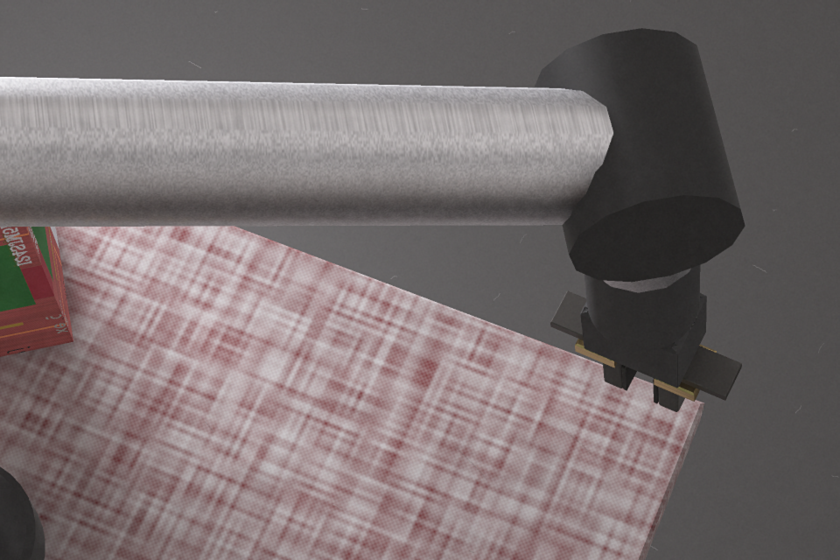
(1) the camera and pixel x=381, y=401 less than 150 centimeters apart? Answer yes or no.
Solution: yes
(2) Taking depth into account, what's the distance between pixel x=381, y=401 and pixel x=27, y=239 (centimeters)?
Solution: 21.7 centimeters
(3) how much further back is pixel x=556, y=473 compared to pixel x=317, y=217
Give it in centimeters.
Solution: 33.9 centimeters
(4) How far is pixel x=631, y=178 from where the picture was taken (centimeters)?
Solution: 77.3 centimeters
